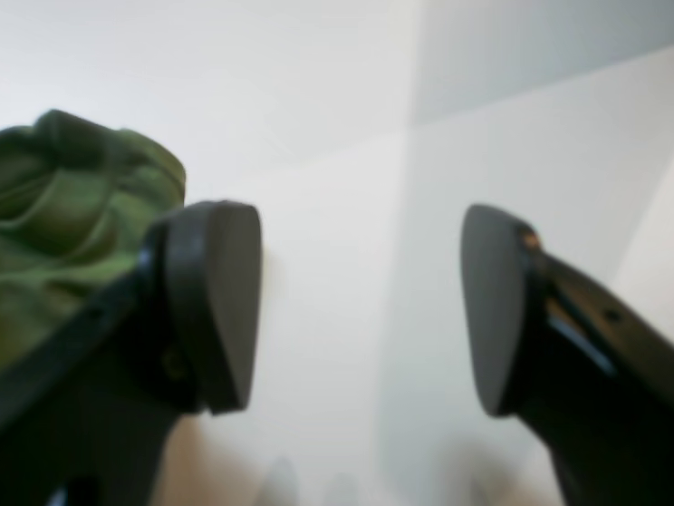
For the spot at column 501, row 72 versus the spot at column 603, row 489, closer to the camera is the spot at column 603, row 489.
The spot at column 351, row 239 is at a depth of 223 mm.
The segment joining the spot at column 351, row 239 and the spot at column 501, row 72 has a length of 119 mm.
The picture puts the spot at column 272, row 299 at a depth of 213 mm.
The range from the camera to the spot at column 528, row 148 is 242 mm.
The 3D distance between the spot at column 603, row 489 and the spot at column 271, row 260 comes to 167 mm.
